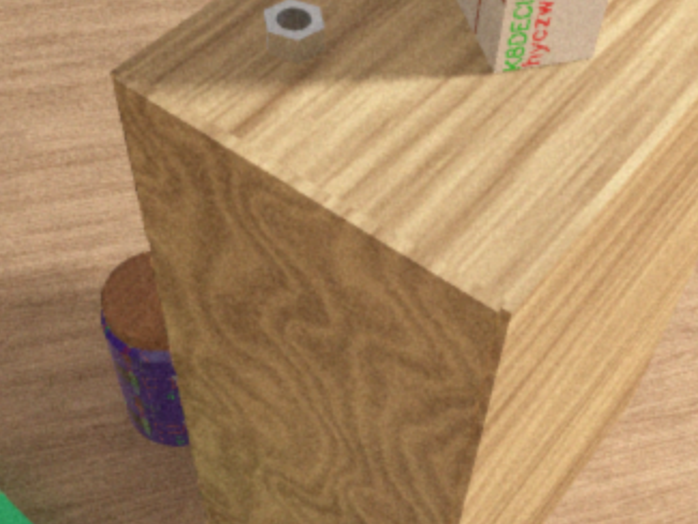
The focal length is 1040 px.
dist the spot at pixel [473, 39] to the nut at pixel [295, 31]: 6 cm
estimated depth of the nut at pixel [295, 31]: 36 cm
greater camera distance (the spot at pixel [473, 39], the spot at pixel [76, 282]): the spot at pixel [76, 282]
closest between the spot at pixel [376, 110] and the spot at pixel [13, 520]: the spot at pixel [376, 110]
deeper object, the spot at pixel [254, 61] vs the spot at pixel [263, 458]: the spot at pixel [263, 458]
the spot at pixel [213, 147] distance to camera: 35 cm
